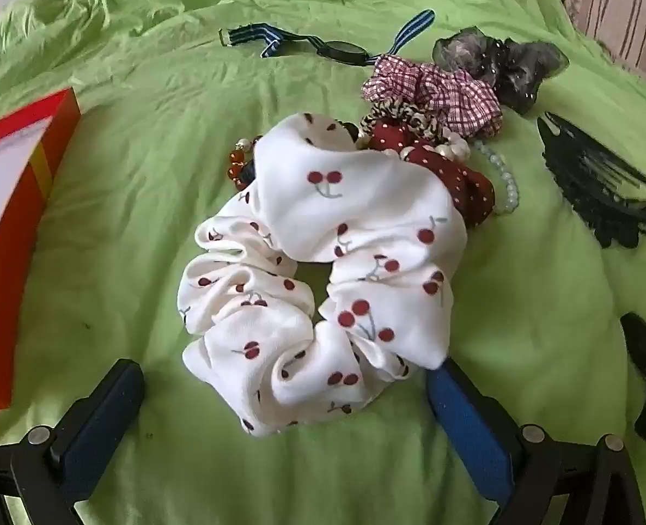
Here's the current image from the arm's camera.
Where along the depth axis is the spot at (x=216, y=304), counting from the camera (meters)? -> Approximately 0.090 meters.
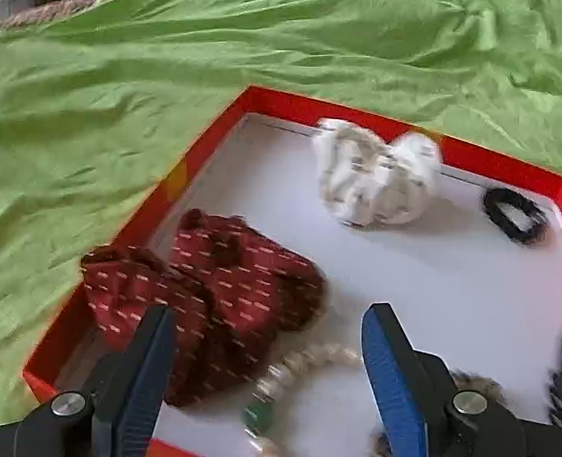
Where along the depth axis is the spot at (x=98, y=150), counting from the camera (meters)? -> Approximately 0.290 meters.
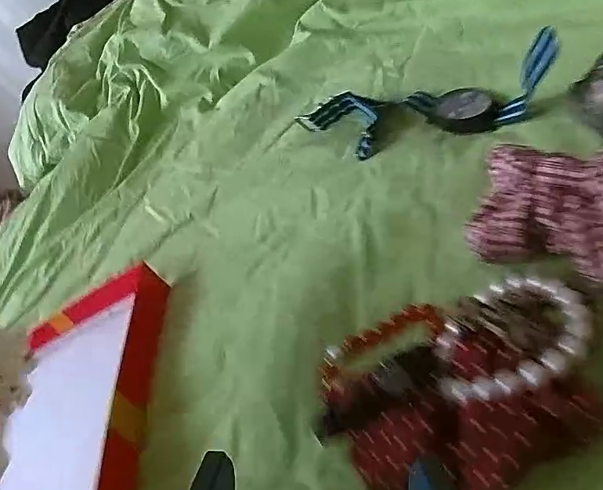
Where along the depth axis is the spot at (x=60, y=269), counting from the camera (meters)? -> Approximately 0.522 meters.
